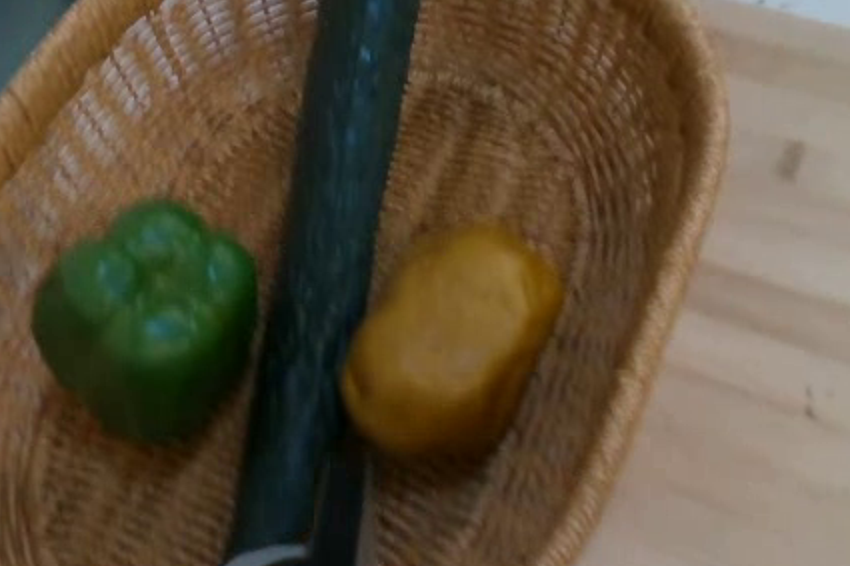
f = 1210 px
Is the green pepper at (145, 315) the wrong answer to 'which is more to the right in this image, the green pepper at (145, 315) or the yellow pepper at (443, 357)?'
yes
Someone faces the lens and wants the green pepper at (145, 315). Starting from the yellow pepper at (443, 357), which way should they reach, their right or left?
right
